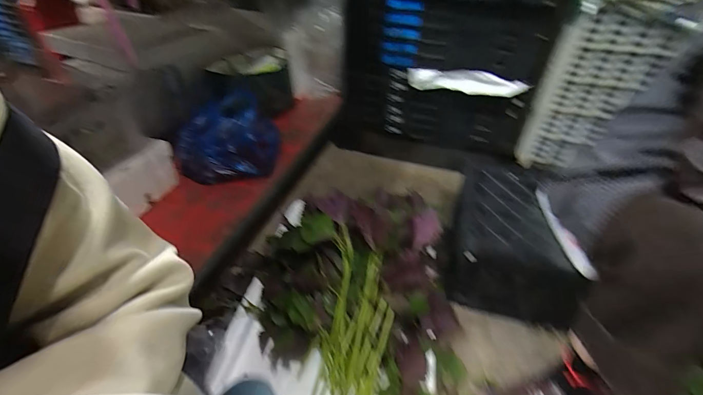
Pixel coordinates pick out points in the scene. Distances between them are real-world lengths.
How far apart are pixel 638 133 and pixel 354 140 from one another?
45.57 inches

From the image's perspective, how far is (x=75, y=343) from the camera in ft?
0.595

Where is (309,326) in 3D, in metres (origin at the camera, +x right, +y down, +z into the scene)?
(-0.089, 0.271, 0.672)

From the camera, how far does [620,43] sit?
837mm

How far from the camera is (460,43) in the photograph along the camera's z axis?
97.0 cm

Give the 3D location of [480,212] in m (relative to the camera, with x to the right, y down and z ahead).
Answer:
(0.334, 0.038, 0.827)

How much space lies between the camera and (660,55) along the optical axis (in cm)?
81.3

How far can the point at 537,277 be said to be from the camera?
734mm

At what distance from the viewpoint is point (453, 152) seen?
56.50 inches

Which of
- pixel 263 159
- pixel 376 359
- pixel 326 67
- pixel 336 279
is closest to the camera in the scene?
pixel 376 359

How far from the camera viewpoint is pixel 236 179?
814 mm

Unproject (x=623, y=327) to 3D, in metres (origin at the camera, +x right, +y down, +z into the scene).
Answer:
(0.378, 0.181, 0.443)

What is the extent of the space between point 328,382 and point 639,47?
1.120 metres

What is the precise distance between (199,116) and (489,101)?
34.19 inches

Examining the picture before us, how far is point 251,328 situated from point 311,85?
2.740ft

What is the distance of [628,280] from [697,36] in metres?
0.738

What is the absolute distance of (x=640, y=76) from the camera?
0.844 metres

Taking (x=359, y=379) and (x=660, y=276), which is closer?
(x=660, y=276)

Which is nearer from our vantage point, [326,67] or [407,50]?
[407,50]

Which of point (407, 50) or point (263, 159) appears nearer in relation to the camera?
point (263, 159)

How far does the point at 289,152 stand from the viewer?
0.890 metres

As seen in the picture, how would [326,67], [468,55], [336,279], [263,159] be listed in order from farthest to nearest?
[326,67]
[468,55]
[263,159]
[336,279]

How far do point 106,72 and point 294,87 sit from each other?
55.2 centimetres
